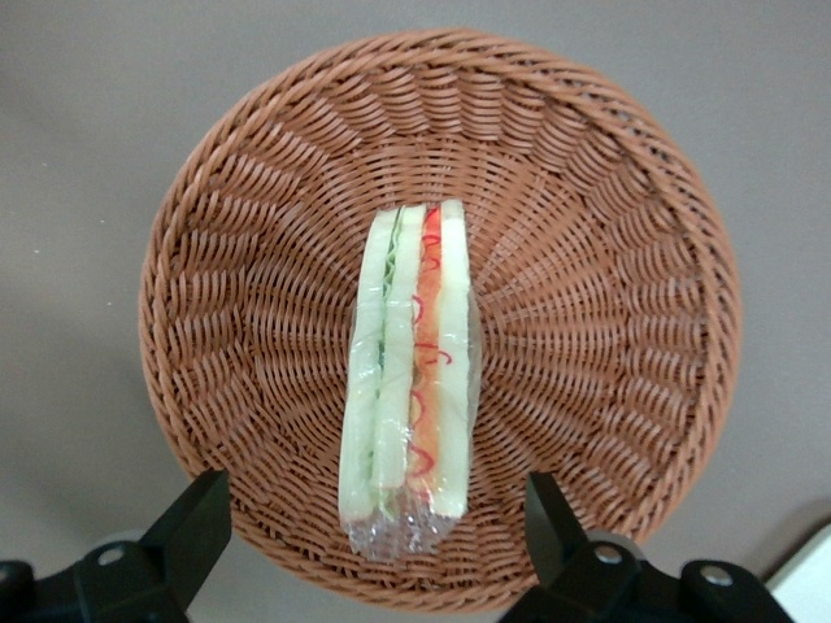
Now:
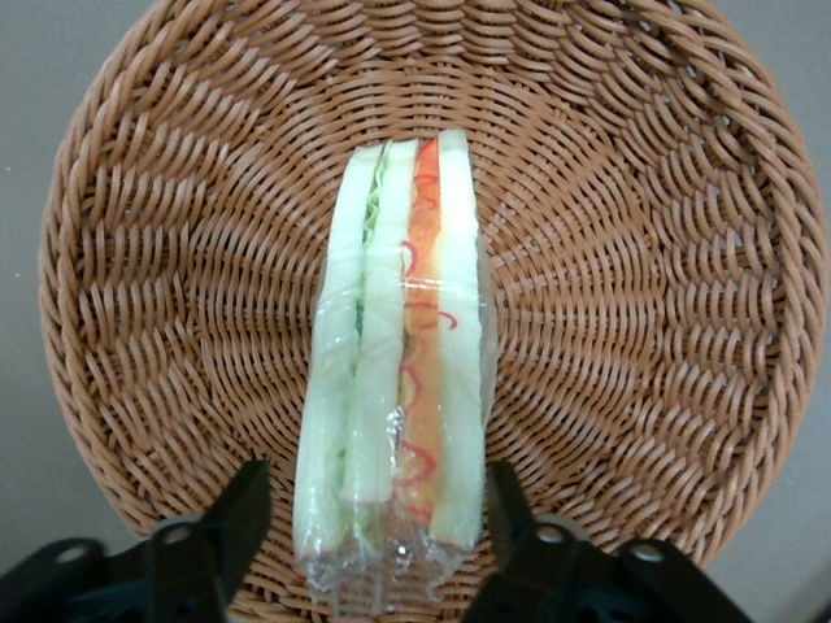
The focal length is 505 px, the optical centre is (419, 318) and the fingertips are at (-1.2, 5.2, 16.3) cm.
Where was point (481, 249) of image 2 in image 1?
[471, 301]
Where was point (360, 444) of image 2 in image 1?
[383, 449]
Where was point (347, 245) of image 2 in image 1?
[372, 298]
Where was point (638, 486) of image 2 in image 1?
[602, 474]
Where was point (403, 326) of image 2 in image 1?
[412, 362]
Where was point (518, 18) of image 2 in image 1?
[504, 112]
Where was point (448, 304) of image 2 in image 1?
[446, 345]
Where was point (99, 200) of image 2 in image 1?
[182, 256]
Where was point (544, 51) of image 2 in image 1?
[525, 134]
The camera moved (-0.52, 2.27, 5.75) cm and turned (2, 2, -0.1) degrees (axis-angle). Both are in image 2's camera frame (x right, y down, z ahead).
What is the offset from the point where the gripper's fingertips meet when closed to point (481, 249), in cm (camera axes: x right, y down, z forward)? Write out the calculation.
Same point in image 1: (471, 301)
Lens distortion: small
Without the rotation = (471, 301) rotated by (-2, -2, 0.1) degrees = (453, 319)
Disparity in y = 319 - 249 = 70 px
Pixels from centre = 319 - 318 = 1 px
Depth = (focal length * move down - pixels from centre * move ahead) / disparity = (505 * 2.27 - 1 * 5.75) / 70 = (1146.35 - 5.75) / 70 = 1140.6 / 70 = 16.3 cm
Right of the camera = (x - centre x) * depth / focal length = (481 - 419) * 16.3 / 505 = 2.0 cm
Down from the camera = (y - centre y) * depth / focal length = (249 - 318) * 16.3 / 505 = -2.2 cm
From the fingertips = (right, down, depth) - fingertips = (2.0, -2.2, 16.3) - (-1.2, 5.2, 16.3) = (3.2, -7.4, 0.0) cm
Between the fingers? no
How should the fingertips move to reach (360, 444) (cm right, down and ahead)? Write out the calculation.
Same point in image 1: (383, 449)
Lens distortion: small
Without the rotation = (383, 449) rotated by (-2, -2, 0.1) degrees = (365, 468)
Disparity in y = 468 - 444 = 24 px
Pixels from centre = 468 - 318 = 150 px
Depth = (focal length * move down - pixels from centre * move ahead) / disparity = (505 * 2.27 - 150 * 5.75) / 24 = (1146.35 - 862.5) / 24 = 283.85 / 24 = 11.8 cm
Right of the camera = (x - centre x) * depth / focal length = (360 - 419) * 11.8 / 505 = -1.4 cm
Down from the camera = (y - centre y) * depth / focal length = (444 - 318) * 11.8 / 505 = 2.9 cm
From the fingertips = (right, down, depth) - fingertips = (-1.4, 2.9, 11.8) - (-1.2, 5.2, 16.3) = (-0.2, -2.3, -4.5) cm
Between the fingers? no
